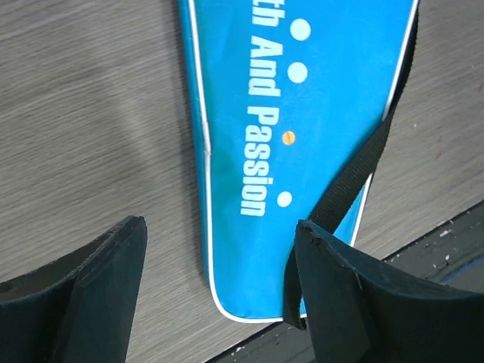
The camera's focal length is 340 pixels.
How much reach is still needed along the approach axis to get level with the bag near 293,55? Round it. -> 10 cm
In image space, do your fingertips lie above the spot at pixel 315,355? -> yes
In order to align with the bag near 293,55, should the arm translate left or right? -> right
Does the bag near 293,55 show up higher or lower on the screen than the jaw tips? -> higher
